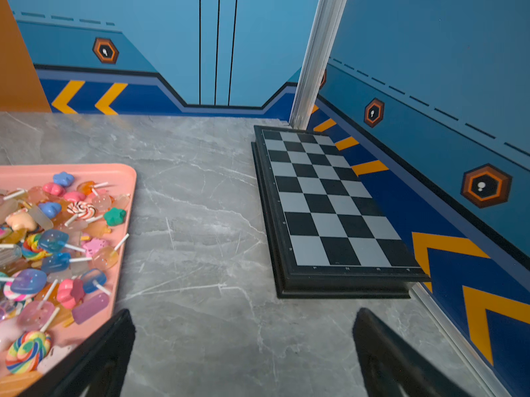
what's the forward distance to the pink tray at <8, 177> from the fingertips along the gripper's pointing direction -> In the pointing direction, the distance still to close between the jaws and the pink tray is 220 millimeters.
Tell me which way, left or right, the TCP should go for the chessboard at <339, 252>. -> Relative to my fingers, the chessboard is on my right.
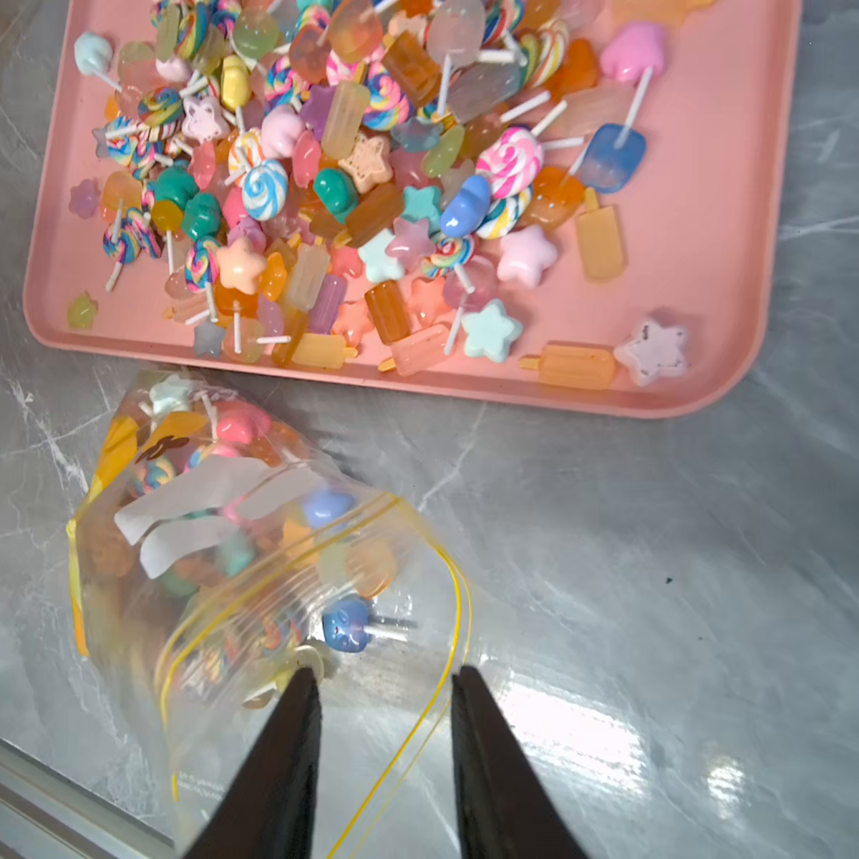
what's the forward distance to the pink tray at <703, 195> from the fingertips along the gripper's pointing direction -> In the pointing direction, the distance still to close between the jaws and the pink tray is 134 millimeters.
Tell me which way, left or right, the TCP should go for the pink tray. -> Relative to my fingers, the pink tray is on my right.
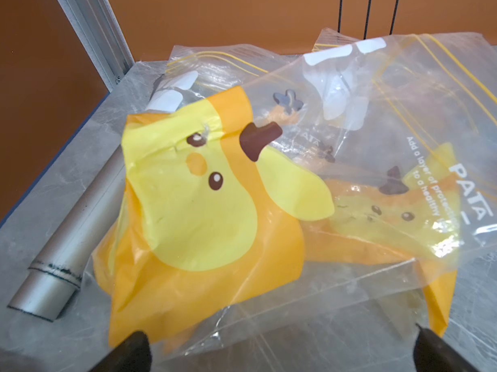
what's the forward distance to the silver metal cylinder from the fingertips along the gripper's pointing direction -> In the pointing direction, the distance still to close between the jaws and the silver metal cylinder is 58 millimeters.
Tell me which way, left or right, the TCP should go for the ziploc bag at <311, 161>. -> Relative to my fingers, the ziploc bag at <311, 161> is on my right.
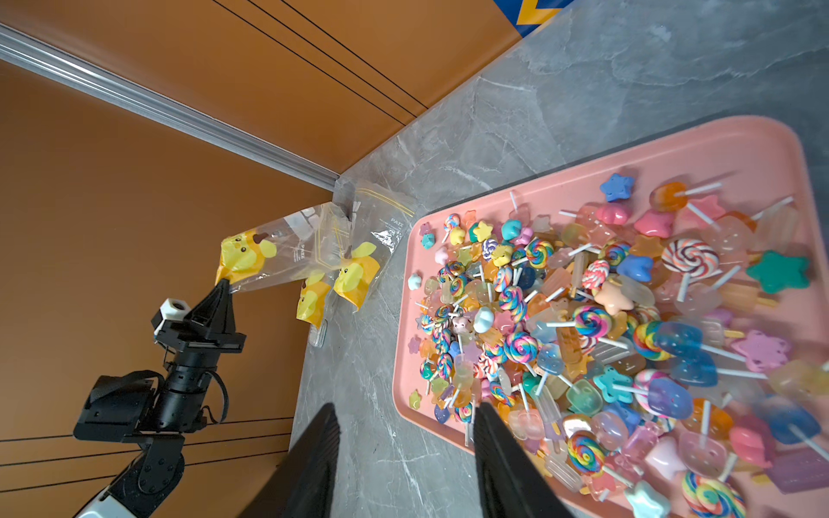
what's the forward distance to the pink tray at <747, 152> from the fingertips along the gripper's pointing direction -> In the pointing direction, the distance still to close between the jaws and the pink tray is 146 millimeters.
Tell me which way, left or right, the TCP should go for the ziploc bag at <381, 214>. -> Relative to my fingers, the ziploc bag at <381, 214> is on my left.
